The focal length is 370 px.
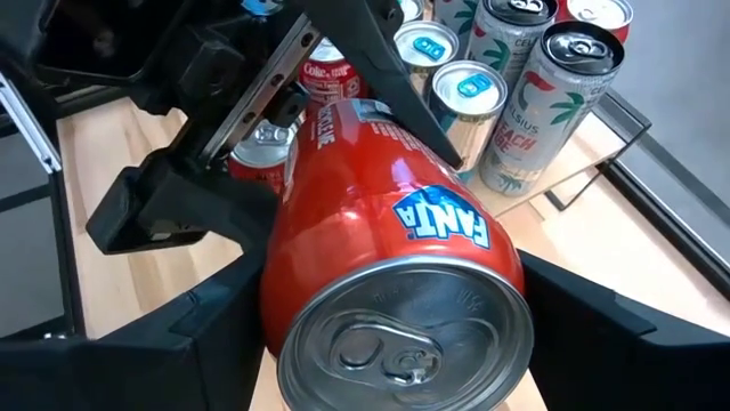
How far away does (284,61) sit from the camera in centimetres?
14.9

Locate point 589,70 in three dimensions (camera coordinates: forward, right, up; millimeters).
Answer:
(239, 148, 86)

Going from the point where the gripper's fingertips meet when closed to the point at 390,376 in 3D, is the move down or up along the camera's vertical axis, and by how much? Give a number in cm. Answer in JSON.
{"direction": "down", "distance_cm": 2.1}

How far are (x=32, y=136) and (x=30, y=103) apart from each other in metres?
0.06

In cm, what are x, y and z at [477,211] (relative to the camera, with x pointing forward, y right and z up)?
(8.3, 2.6, -0.2)

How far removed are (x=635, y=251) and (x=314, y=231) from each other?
0.57 m

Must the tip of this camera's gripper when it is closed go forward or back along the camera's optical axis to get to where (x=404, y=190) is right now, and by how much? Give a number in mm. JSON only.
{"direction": "back", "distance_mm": 27}

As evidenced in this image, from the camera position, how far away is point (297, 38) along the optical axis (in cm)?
14.5

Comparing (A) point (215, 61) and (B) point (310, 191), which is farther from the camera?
(A) point (215, 61)

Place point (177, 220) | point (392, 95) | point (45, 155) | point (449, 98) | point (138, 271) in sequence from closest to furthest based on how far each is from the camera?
point (392, 95), point (177, 220), point (449, 98), point (138, 271), point (45, 155)

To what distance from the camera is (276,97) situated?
0.551ft

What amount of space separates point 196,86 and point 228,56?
0.02 m

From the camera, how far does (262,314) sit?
0.08 m

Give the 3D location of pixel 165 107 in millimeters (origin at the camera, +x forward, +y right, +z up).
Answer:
(143, -77, 37)

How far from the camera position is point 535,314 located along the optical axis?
8.6 centimetres

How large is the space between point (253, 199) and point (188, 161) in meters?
0.03

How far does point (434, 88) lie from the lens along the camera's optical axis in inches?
10.14

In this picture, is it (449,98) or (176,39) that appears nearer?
(176,39)

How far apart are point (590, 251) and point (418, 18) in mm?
393

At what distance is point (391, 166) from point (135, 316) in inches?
19.25

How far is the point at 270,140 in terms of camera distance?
9.86 inches

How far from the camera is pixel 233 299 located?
7.3cm

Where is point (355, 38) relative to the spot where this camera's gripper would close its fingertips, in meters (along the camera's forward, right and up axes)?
(0.015, -0.013, 0.073)

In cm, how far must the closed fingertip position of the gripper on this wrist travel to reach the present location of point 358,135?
4.0

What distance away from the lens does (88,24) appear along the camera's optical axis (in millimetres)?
106

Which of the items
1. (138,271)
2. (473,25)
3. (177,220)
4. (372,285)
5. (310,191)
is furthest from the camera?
(138,271)

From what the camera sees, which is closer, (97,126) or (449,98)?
(449,98)
